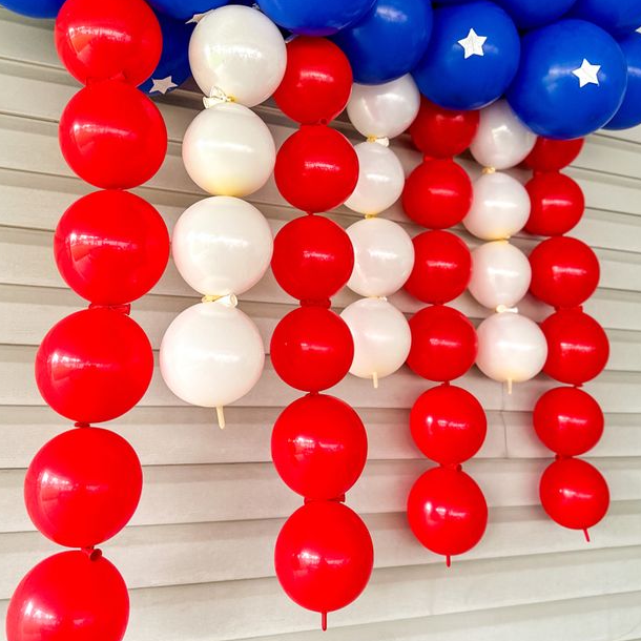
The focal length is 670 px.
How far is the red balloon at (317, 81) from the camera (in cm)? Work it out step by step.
Edge pixels: (312, 37), (312, 124)
Physical span ≈ 17.9 cm
Apparent span = 124 - 37 = 87 px
Depth = focal length × physical span / apparent span = 670 × 17.9 / 87 = 137.9 cm
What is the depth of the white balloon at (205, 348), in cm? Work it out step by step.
Edge pixels: (213, 301), (213, 408)
Physical span ≈ 19.6 cm
Apparent span = 408 - 301 = 107 px
Depth = focal length × physical span / apparent span = 670 × 19.6 / 107 = 122.7 cm
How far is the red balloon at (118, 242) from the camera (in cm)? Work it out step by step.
Edge pixels: (111, 190), (111, 308)
Physical span ≈ 19.6 cm
Apparent span = 308 - 190 = 118 px
Depth = focal length × physical span / apparent span = 670 × 19.6 / 118 = 111.3 cm
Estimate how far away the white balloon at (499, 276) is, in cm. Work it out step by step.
Edge pixels: (499, 242), (499, 311)
Physical span ≈ 17.8 cm
Apparent span = 311 - 242 = 69 px
Depth = focal length × physical span / apparent span = 670 × 17.8 / 69 = 172.8 cm
